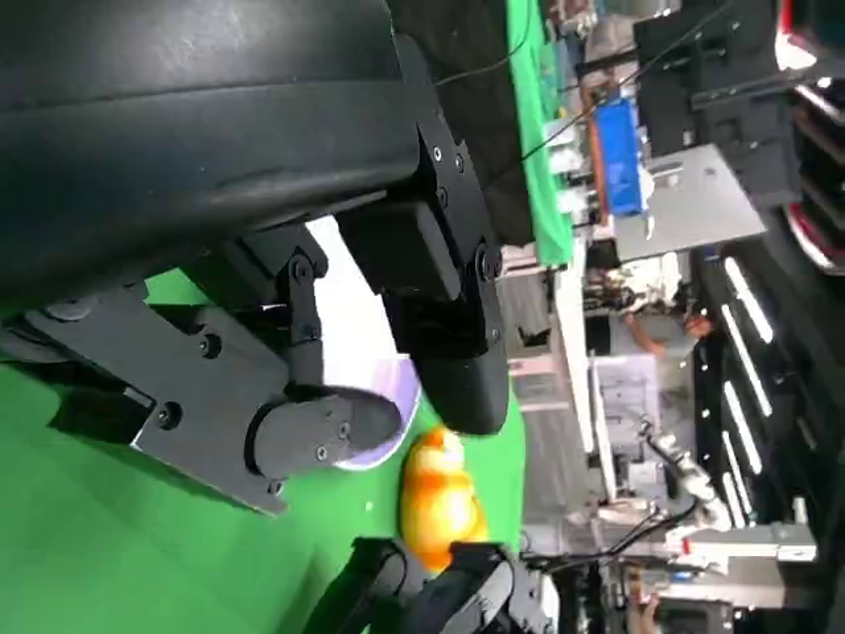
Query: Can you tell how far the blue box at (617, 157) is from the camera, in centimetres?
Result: about 113.2 cm
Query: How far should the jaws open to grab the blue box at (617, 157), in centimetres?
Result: about 8.2 cm
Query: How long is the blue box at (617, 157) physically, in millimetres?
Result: about 252 mm
